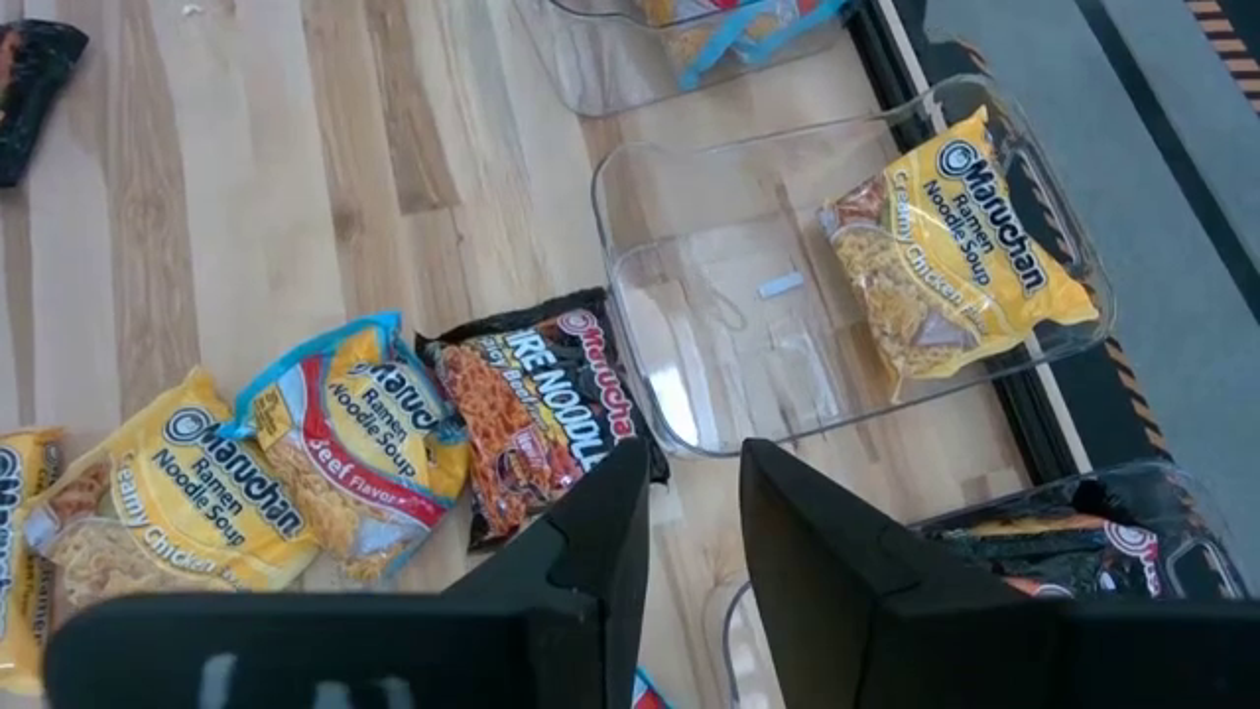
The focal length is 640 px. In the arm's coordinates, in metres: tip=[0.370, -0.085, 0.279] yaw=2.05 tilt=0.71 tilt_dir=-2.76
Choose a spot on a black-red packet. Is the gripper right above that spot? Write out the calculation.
Black-red packet: pixel (526, 412)
Spot straight below the gripper: (616, 555)
Offset right in the image ≈ -0.054 m
Offset up in the image ≈ 0.072 m
Image right, in the arm's axes = (cos(yaw), sin(yaw)) = (cos(2.05), sin(2.05)) = (-0.461, 0.887)
Image up, in the arm's axes = (-sin(yaw), cos(yaw)) = (-0.887, -0.461)
Move = offset right · image right + offset up · image up = -0.054 · (-0.461, 0.887) + 0.072 · (-0.887, -0.461) = (-0.039, -0.081) m
Target = tip + move = (0.370, -0.085) + (-0.039, -0.081) = (0.331, -0.166) m
Distance to move = √((-0.039)² + (-0.081)²) = 0.090 m
Lined up (within 0.02 m)? 0.090 ≥ 0.02, so no
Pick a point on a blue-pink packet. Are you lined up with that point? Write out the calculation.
Blue-pink packet: pixel (355, 444)
Spot straight below the gripper: (616, 555)
Offset right in the image ≈ -0.142 m
Offset up in the image ≈ 0.052 m
Image right, in the arm's axes = (cos(yaw), sin(yaw)) = (cos(2.05), sin(2.05)) = (-0.461, 0.887)
Image up, in the arm's axes = (-sin(yaw), cos(yaw)) = (-0.887, -0.461)
Move = offset right · image right + offset up · image up = -0.142 · (-0.461, 0.887) + 0.052 · (-0.887, -0.461) = (0.019, -0.150) m
Target = tip + move = (0.370, -0.085) + (0.019, -0.150) = (0.389, -0.235) m
Distance to move = √(0.019² + (-0.150)²) = 0.151 m
Lined up (within 0.02 m)? 0.151 ≥ 0.02, so no
